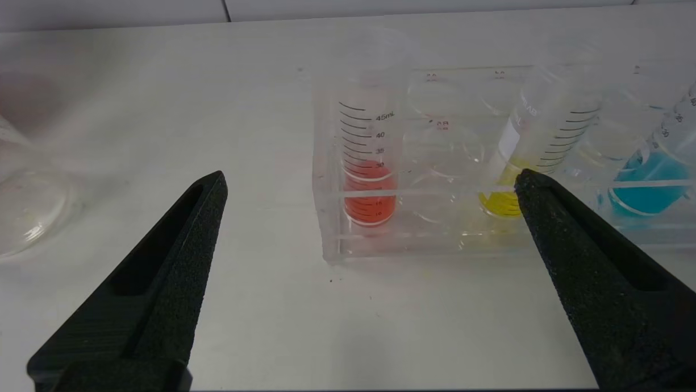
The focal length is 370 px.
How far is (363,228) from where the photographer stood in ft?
0.742

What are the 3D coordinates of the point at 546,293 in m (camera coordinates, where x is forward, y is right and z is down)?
(0.209, 0.114, 0.055)

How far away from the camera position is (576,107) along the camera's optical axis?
0.453 ft

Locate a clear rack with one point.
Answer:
[439,242]

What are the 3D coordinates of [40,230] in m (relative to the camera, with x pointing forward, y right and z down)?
(0.239, -0.204, 0.023)

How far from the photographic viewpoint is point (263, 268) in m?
0.222

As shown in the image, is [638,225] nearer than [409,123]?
Yes

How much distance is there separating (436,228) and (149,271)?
177mm

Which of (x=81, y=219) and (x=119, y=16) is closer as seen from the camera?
(x=81, y=219)

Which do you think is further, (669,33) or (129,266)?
(669,33)

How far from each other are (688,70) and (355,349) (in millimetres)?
351

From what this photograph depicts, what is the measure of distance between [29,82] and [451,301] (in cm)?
39.9

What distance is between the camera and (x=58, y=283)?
0.221 metres

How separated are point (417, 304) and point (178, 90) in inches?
10.24

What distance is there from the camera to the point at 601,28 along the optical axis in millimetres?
338

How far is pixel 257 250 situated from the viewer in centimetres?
22.9

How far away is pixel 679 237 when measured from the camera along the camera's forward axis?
222mm

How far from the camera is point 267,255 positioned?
8.93 inches
